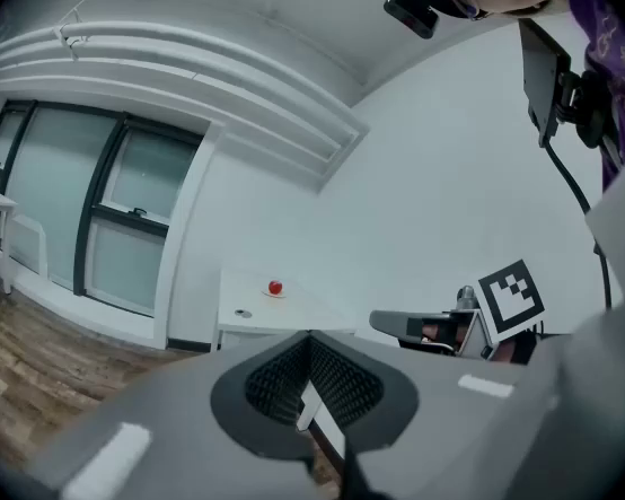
Q: Between pixel (419,253) and pixel (300,186), how much farther out is the latter?
a. 827 millimetres
b. 462 millimetres
A: a
Q: Between pixel (456,290) and pixel (214,129), how much farther out is the latter?
a. 564 millimetres
b. 1210 millimetres
A: a
Q: Between pixel (389,196) and pixel (192,259), how much farther out is the latter?
a. 143 millimetres
b. 387 millimetres
c. 235 millimetres
A: c
Q: From the camera, how far is pixel (238,264)?
a. 2696 millimetres
b. 1264 millimetres
A: b
